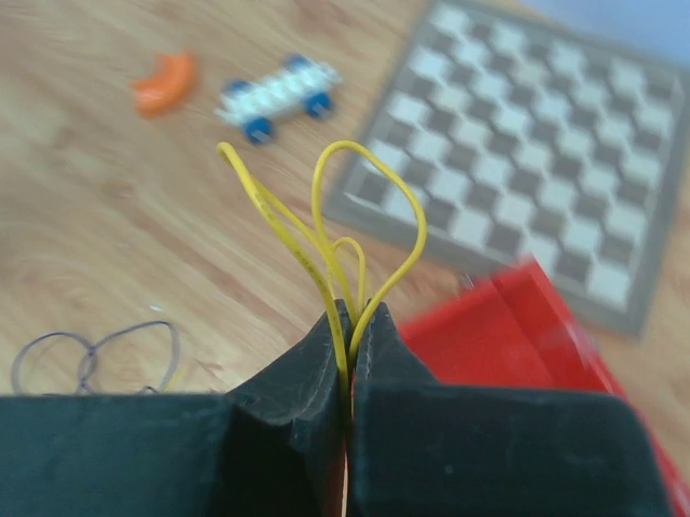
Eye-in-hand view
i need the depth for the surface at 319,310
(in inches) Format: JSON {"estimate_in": 16.0}
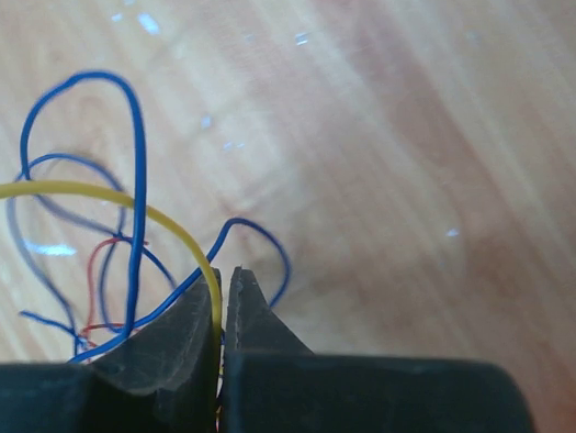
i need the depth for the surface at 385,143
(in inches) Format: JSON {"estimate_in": 5.3}
